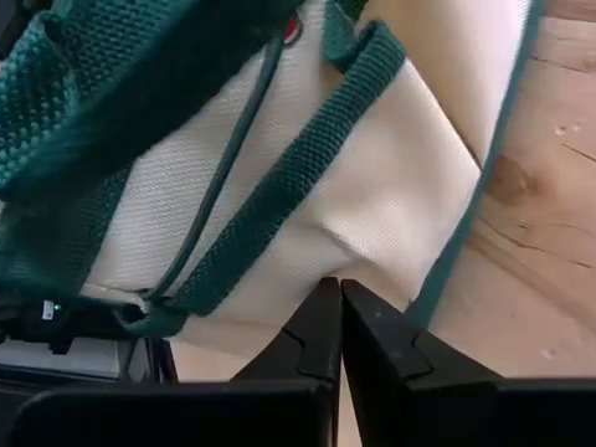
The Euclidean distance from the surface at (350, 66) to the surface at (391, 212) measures 4.0 cm.
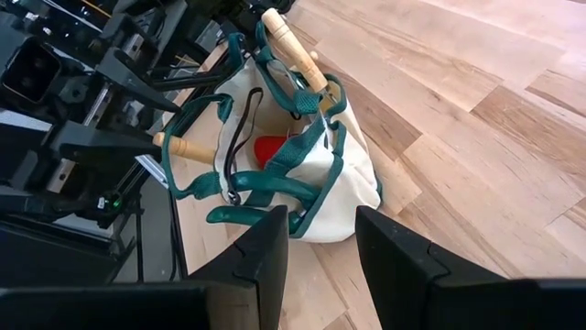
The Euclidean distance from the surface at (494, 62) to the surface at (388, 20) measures 17.5 cm.
